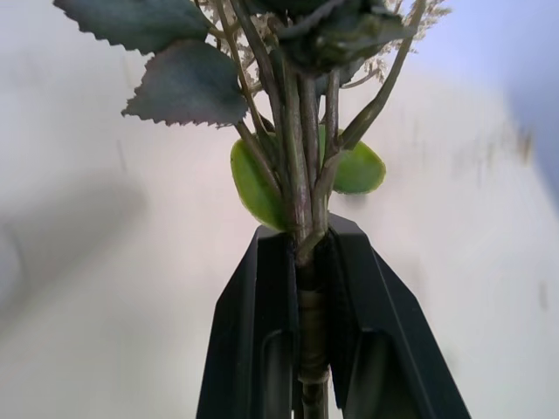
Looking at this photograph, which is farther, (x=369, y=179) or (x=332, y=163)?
(x=369, y=179)

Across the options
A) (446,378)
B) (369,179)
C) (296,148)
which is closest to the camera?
(446,378)

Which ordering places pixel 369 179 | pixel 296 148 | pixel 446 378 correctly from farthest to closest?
pixel 369 179 → pixel 296 148 → pixel 446 378

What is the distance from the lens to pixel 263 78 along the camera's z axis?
7.9cm

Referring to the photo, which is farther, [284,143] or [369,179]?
[369,179]

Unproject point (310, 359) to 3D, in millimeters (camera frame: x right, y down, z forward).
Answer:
(8, 33, 75)

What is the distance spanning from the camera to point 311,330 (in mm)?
75

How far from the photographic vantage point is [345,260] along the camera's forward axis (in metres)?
0.072

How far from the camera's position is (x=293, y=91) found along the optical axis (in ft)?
0.247

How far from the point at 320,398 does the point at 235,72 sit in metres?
0.080

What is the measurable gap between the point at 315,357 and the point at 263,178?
0.141 ft

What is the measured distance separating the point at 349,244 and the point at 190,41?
0.061 meters

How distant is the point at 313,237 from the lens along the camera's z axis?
80 mm

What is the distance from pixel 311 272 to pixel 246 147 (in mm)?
35

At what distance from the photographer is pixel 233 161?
0.090 metres

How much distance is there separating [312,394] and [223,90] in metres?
0.074

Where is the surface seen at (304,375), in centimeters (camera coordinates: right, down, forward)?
(0.6, 3.7, 7.5)

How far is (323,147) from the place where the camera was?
8.5cm

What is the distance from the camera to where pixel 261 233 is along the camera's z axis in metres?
0.083

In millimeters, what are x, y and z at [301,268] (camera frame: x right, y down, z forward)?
(6, 14, 80)

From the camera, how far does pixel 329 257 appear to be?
3.00 inches

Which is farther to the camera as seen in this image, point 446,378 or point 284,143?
point 284,143

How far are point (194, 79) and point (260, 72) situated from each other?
0.053 ft
